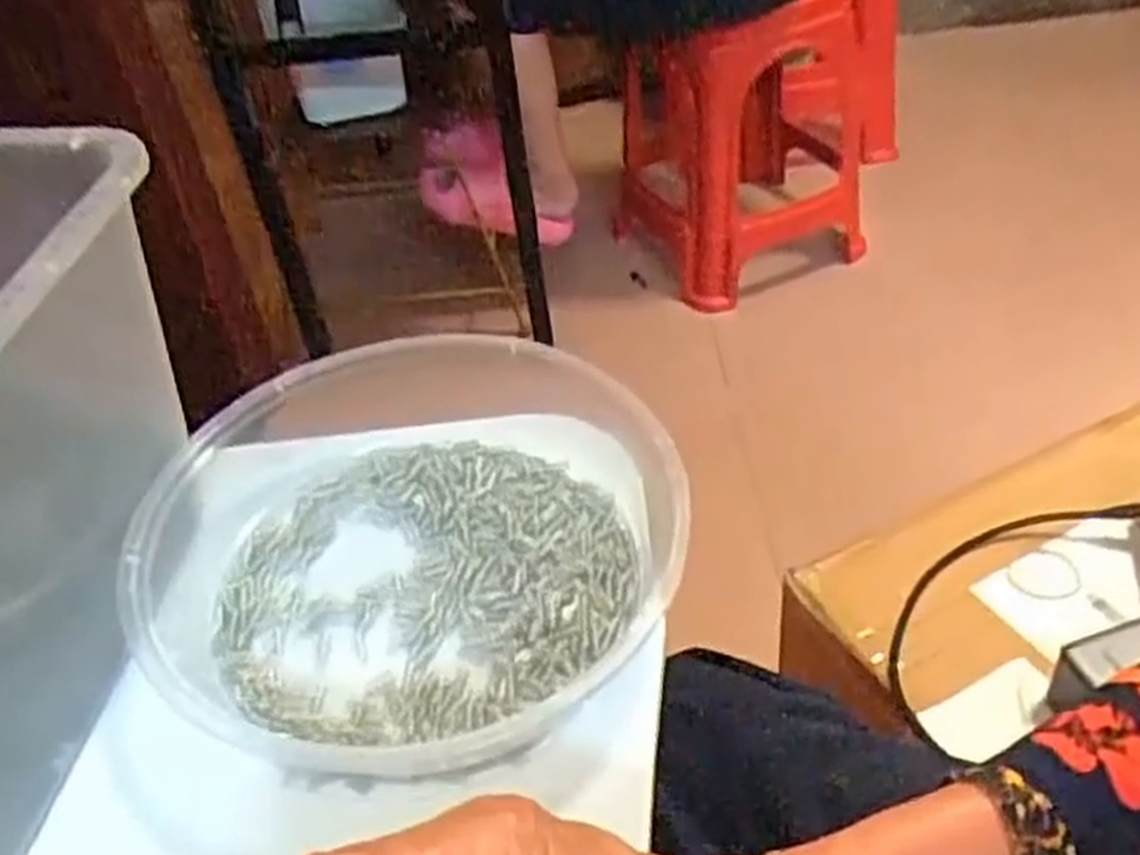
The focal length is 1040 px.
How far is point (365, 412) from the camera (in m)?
0.345
